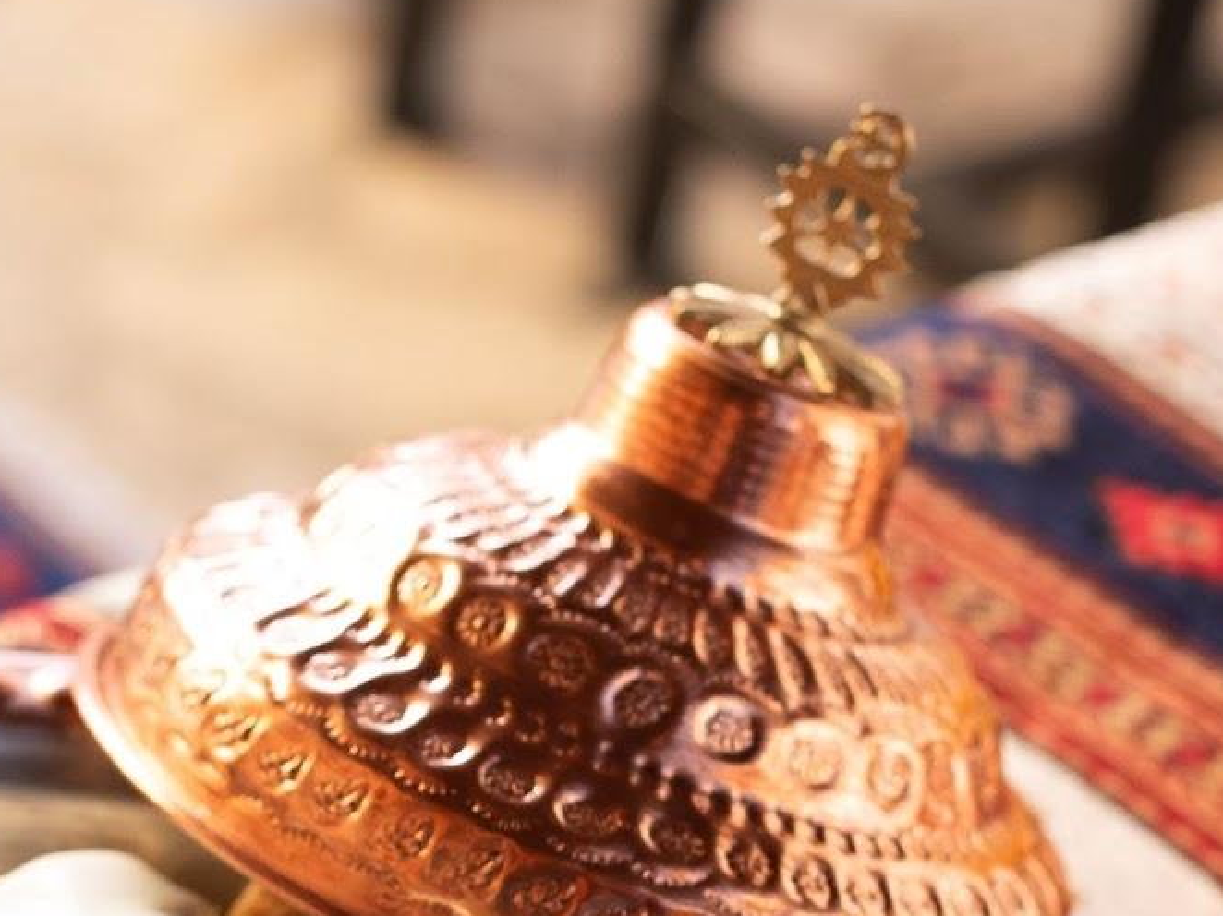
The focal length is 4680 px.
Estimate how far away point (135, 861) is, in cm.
74.9
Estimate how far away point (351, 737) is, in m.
0.695
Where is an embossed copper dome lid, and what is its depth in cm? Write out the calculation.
Location: (627, 706)
Opposite edges: (193, 529), (1063, 891)
Size in pixels = sqrt((1063 - 193)^2 + (891 - 529)^2) = 942 px
Physical size: about 14.3 cm
Distance from the camera = focal length * physical size / size in pixels = 4680 * 14.3 / 942 = 71.0 cm
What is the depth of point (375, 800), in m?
0.690
